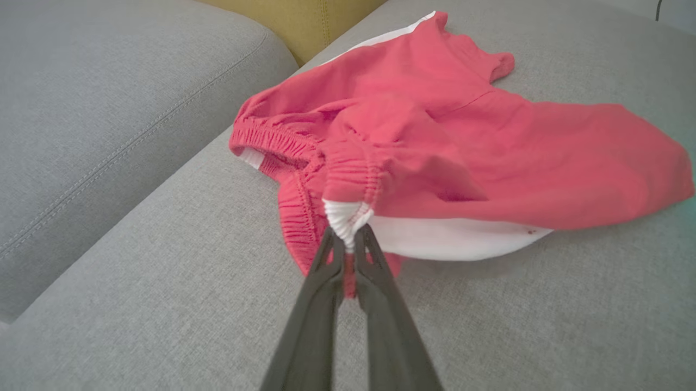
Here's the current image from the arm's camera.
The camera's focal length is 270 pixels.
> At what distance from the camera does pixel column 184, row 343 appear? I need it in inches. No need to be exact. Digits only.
6
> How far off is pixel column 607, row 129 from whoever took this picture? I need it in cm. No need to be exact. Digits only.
20
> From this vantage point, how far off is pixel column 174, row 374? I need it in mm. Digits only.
149
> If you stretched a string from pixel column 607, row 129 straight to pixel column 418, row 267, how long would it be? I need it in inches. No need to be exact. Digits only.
8
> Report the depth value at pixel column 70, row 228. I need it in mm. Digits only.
287
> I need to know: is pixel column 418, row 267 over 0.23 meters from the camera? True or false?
False
